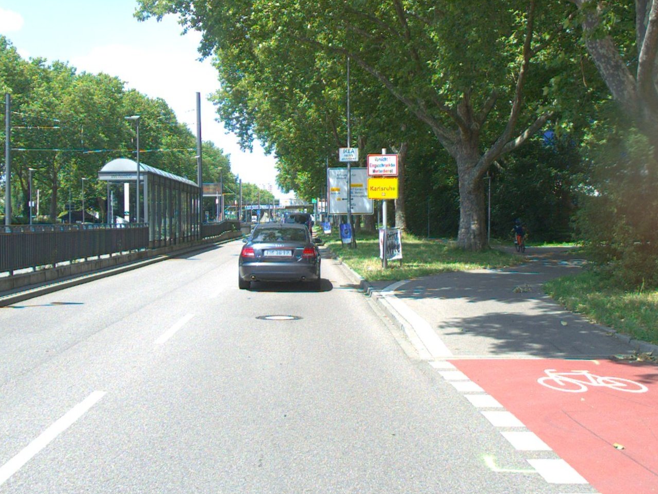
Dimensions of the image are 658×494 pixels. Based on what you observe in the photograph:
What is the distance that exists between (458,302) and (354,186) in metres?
45.4

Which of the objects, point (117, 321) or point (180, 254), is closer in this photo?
point (117, 321)

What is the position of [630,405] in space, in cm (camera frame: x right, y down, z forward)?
(254, 127, 715)

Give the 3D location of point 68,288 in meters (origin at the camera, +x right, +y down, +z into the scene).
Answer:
(-5.61, 0.86, 17.80)

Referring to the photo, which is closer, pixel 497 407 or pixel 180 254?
pixel 497 407

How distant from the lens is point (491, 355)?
10.1 m

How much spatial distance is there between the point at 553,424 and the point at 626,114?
9.62 metres

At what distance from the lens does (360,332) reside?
11876 mm

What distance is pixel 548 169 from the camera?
181 ft

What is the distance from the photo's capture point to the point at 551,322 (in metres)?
12.2

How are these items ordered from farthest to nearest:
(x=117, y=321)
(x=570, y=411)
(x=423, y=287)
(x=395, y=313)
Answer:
(x=423, y=287) > (x=395, y=313) > (x=117, y=321) > (x=570, y=411)

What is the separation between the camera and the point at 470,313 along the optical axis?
13.1m

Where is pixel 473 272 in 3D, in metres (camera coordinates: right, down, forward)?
(4.05, 0.69, 23.61)

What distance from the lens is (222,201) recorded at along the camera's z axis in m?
62.5

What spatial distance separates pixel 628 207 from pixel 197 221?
33474 mm

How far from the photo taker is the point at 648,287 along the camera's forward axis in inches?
574

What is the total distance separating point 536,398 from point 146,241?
24.3 m

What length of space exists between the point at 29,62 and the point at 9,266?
6727 cm

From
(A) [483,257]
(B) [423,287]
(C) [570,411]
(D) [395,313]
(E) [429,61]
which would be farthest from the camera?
(A) [483,257]

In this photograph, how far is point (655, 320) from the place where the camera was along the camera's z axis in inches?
438

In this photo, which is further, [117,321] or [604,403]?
[117,321]

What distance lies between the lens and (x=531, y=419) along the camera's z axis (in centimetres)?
662

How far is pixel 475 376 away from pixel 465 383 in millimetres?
412
